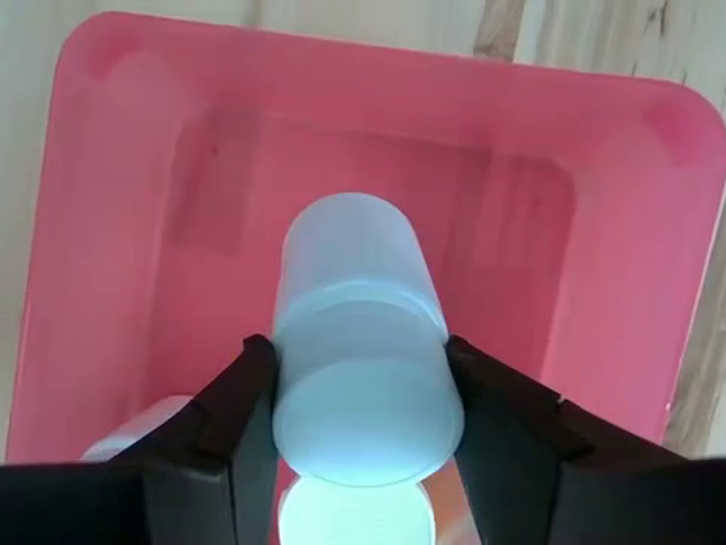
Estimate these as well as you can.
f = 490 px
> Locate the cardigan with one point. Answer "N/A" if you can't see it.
N/A
> Give me the range from the camera to the red basket located at (617, 256). Answer "N/A" if you can't see it.
19.0 cm
> Tell me how wide the white pill bottle located at (359, 341) is. Answer "N/A" if you can't see it.
3.5 cm
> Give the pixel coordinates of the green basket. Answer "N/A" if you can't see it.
N/A
